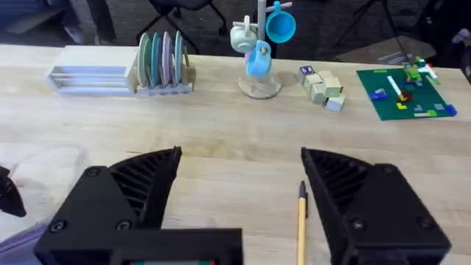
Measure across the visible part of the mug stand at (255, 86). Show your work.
True span ~ 9.7 cm
Opposite edges: (240, 88), (281, 85)
Apparent span = sqrt((281 - 240)**2 + (88 - 85)**2) = 41 px
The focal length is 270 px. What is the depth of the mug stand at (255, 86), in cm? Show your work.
Distance = focal length * true span / apparent span = 270 * 9.7 / 41 = 63.9 cm
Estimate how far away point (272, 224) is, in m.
0.439
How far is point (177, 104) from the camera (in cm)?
60.6
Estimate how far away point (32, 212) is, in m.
0.454
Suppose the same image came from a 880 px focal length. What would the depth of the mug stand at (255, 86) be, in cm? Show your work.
Distance = focal length * true span / apparent span = 880 * 9.7 / 41 = 208.2 cm
